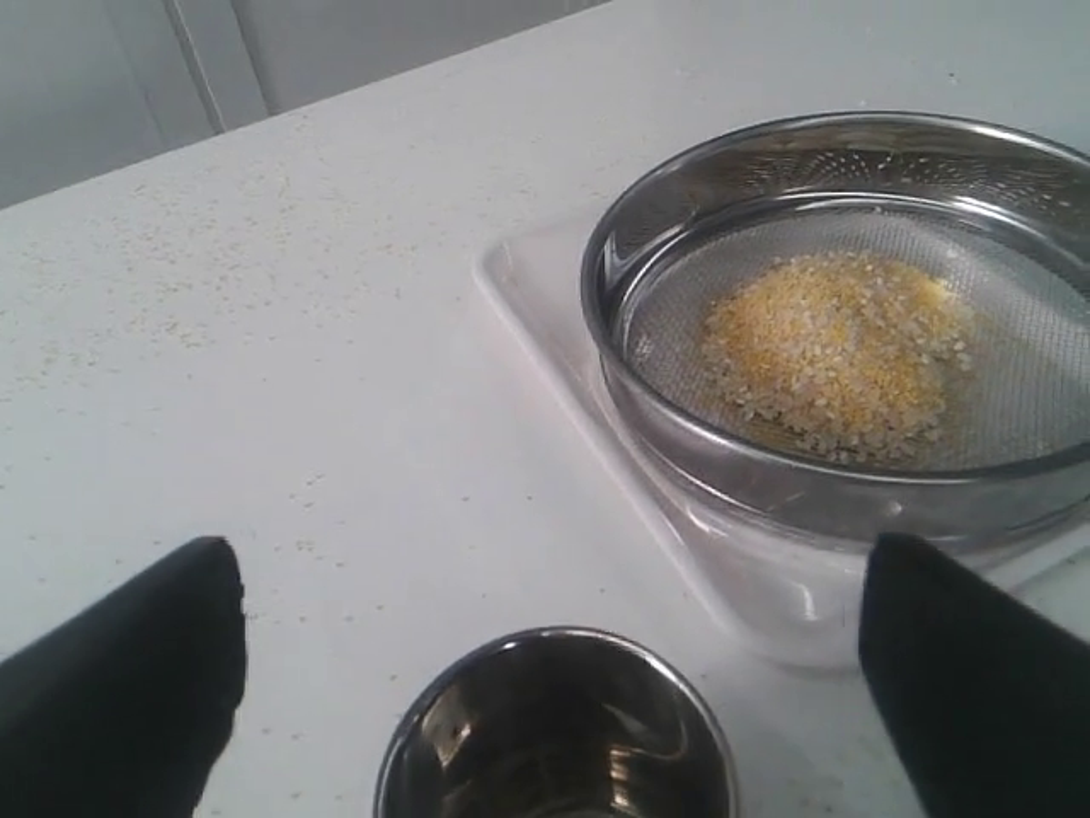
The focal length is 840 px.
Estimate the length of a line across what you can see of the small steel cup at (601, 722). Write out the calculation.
Real span ~ 6.3 cm
Opposite edges: (401, 722), (717, 722)
Apparent span = 717 - 401 = 316 px
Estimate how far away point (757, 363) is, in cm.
33.0
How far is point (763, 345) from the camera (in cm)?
33.3
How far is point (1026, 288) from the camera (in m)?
0.343
